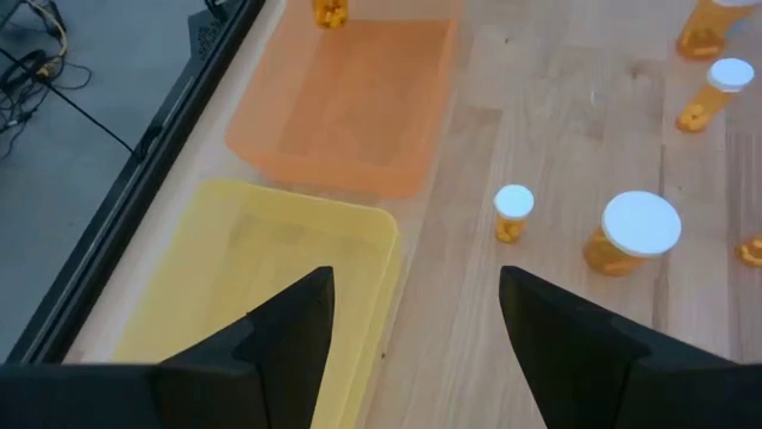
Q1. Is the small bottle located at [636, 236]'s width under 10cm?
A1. Yes.

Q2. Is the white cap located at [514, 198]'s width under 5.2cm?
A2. Yes.

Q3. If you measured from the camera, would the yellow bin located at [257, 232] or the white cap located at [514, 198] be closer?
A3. The white cap.

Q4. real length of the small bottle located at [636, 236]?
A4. 7.2cm.

